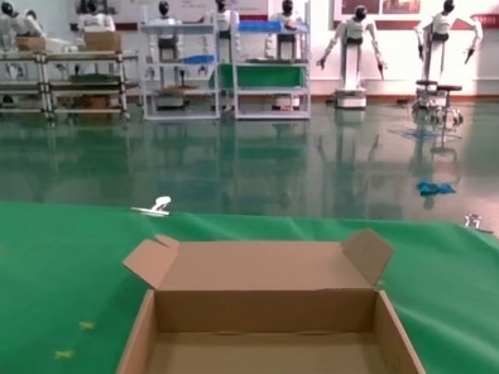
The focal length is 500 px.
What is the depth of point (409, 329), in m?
0.533
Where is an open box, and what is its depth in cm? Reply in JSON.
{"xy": [274, 353], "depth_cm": 49.2}
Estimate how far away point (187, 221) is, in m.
0.830
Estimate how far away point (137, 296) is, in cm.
59.5
